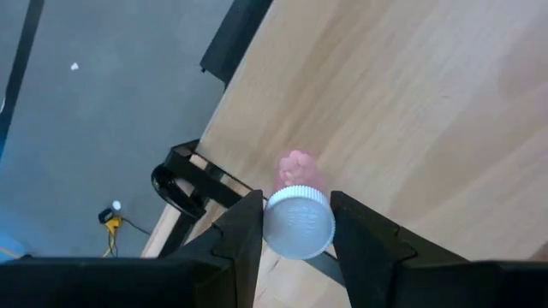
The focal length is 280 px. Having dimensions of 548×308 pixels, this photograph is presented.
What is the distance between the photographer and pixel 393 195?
160 millimetres

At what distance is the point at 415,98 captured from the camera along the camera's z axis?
14.5 cm

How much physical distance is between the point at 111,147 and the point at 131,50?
473mm

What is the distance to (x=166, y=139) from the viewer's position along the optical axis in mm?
1269

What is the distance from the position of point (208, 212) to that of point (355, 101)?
0.255 metres

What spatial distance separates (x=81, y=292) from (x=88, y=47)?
1.560m

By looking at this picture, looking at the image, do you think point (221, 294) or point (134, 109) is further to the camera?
point (134, 109)

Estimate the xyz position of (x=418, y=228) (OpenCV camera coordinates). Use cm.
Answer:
(8.3, 4.2, 16.1)

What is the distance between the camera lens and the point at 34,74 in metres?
1.347

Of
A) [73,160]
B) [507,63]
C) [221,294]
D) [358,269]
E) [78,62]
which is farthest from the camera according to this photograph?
[73,160]

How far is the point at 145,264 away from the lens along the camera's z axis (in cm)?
3.5

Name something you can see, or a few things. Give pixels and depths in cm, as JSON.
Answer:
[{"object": "pink medicine bottle", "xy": [294, 171], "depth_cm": 16.6}]

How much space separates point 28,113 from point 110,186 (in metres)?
0.570

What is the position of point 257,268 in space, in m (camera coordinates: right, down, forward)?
(-0.006, 0.036, 0.089)

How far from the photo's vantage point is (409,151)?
0.152m

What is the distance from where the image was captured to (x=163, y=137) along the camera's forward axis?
1269 mm

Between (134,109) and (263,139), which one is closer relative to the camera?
(263,139)

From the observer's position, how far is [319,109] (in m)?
0.157
